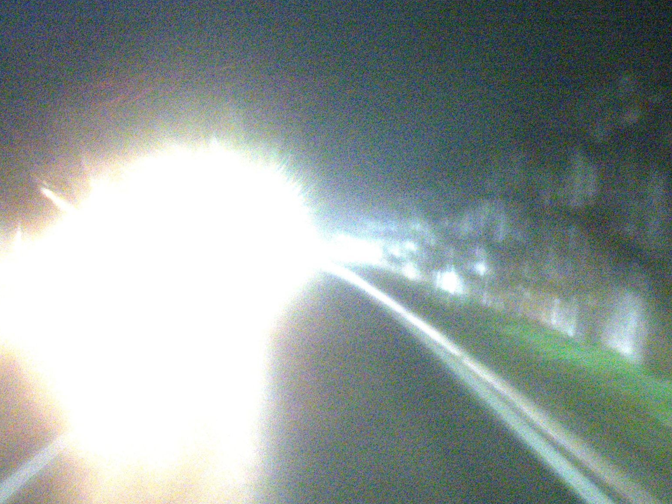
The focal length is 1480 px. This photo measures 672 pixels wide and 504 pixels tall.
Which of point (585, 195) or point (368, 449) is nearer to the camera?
point (368, 449)

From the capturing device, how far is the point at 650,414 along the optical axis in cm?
1083

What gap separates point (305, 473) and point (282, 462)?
0.35 metres

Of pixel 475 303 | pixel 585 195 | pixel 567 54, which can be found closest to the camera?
pixel 585 195

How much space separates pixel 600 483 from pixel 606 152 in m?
9.18

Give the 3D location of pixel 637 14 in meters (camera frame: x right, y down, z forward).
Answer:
(6.83, -5.33, 33.60)

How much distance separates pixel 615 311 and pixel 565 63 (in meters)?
29.4

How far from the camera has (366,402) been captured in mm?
13170

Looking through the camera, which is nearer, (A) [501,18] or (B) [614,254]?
(B) [614,254]

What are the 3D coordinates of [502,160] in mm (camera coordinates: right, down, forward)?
(3110, -1690, 27700)

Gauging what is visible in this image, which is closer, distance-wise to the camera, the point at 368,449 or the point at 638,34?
the point at 368,449

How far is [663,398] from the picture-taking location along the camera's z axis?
11458mm

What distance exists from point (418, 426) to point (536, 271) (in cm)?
1038

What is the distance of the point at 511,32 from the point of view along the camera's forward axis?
49.4 meters

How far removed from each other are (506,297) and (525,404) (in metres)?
11.4

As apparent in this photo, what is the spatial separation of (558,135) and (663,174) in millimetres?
6866

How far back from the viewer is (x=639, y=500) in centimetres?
826

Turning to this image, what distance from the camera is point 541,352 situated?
16.0 m

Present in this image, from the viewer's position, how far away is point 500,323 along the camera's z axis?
21.0 metres

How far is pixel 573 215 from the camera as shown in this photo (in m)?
19.4

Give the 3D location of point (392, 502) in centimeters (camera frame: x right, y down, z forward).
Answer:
(32, 141, 843)

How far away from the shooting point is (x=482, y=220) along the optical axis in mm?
29232

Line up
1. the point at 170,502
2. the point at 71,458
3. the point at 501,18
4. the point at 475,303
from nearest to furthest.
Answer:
the point at 170,502, the point at 71,458, the point at 475,303, the point at 501,18
